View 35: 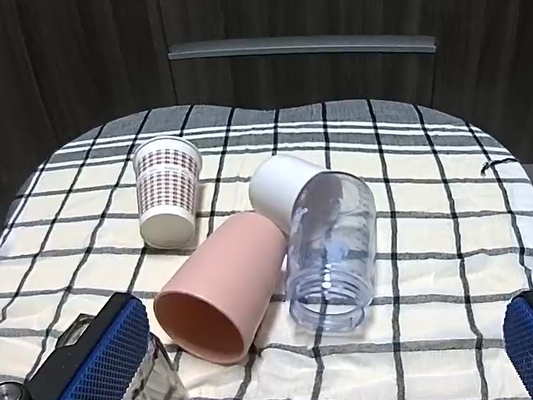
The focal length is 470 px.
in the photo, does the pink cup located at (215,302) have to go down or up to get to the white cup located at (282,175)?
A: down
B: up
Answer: B
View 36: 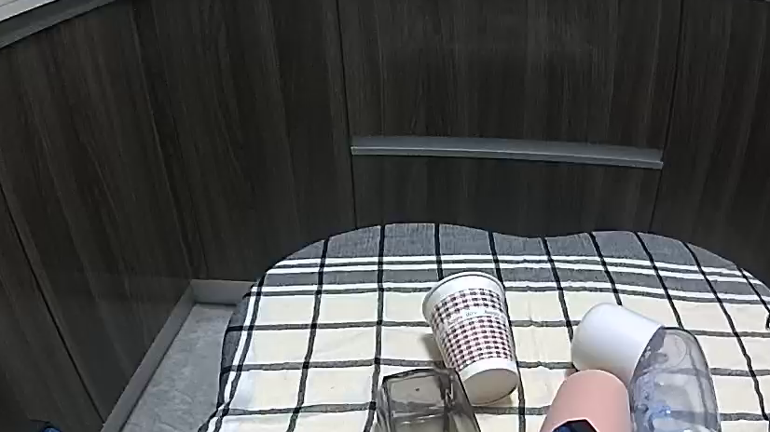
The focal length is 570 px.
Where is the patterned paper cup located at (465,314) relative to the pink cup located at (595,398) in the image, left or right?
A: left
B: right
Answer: A
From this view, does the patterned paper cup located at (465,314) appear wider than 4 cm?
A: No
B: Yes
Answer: B
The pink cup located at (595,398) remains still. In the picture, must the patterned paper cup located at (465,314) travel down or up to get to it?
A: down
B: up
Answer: A
